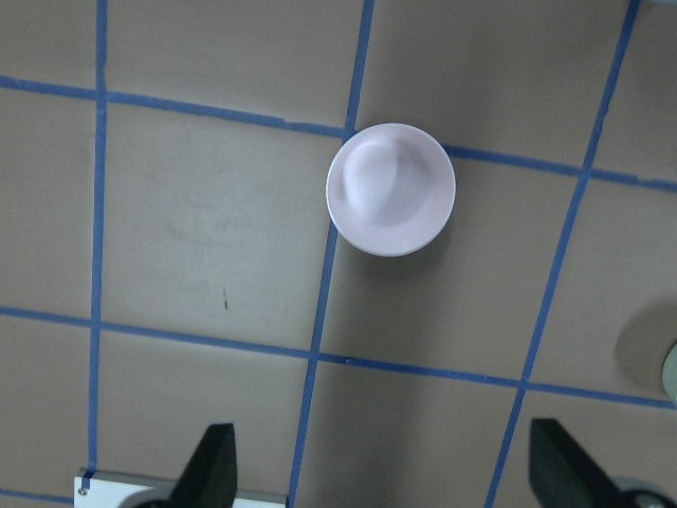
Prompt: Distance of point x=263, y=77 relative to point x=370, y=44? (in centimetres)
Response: 10 cm.

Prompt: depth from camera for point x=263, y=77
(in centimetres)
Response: 45 cm.

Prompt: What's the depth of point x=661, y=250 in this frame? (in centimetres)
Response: 48 cm.

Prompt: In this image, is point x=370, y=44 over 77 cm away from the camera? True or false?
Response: False.

